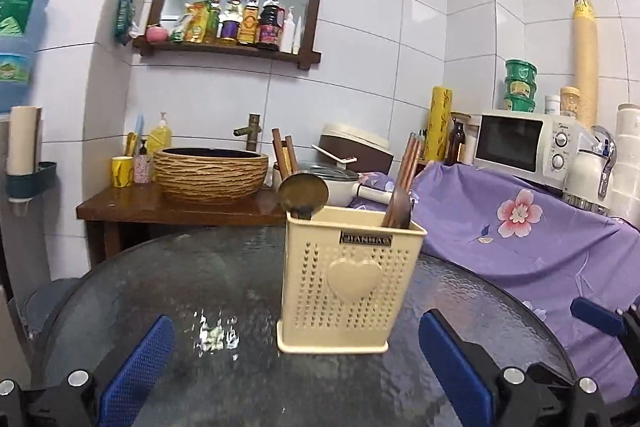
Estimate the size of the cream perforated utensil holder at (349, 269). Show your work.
Physical size ~ 16.8 cm
Edge pixels: (345, 352), (358, 210)
Size in pixels = sqrt((358 - 345)**2 + (352 - 210)**2) = 143 px
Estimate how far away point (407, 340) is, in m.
0.366
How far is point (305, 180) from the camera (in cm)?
27.4
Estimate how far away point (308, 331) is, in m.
0.320
